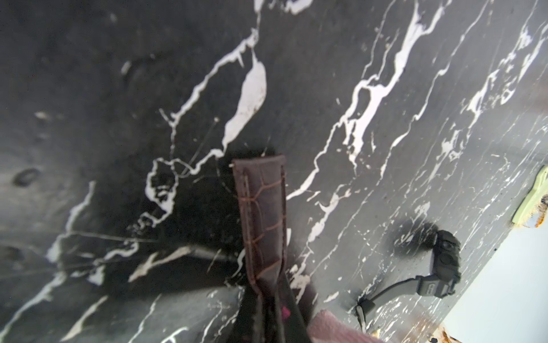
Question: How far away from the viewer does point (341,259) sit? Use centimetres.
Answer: 12.8

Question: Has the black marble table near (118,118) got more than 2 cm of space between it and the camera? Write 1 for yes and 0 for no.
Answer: 1

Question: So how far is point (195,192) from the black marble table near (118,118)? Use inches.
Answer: 1.1

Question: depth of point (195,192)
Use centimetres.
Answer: 6.2

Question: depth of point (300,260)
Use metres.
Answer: 0.105

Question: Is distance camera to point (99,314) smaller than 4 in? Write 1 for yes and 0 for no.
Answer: 1

